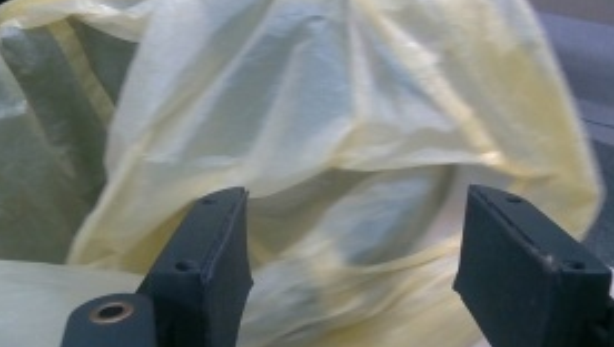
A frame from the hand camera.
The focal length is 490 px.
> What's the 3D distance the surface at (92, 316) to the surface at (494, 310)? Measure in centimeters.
~7.0 centimeters.
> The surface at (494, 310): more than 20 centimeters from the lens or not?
Nope.
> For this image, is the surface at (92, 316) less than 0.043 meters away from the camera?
Nope.
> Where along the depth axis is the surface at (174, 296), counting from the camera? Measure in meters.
~0.075 meters.
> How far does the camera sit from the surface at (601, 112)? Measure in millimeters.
~1579 millimeters.
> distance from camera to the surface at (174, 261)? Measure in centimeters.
~7.8 centimeters.
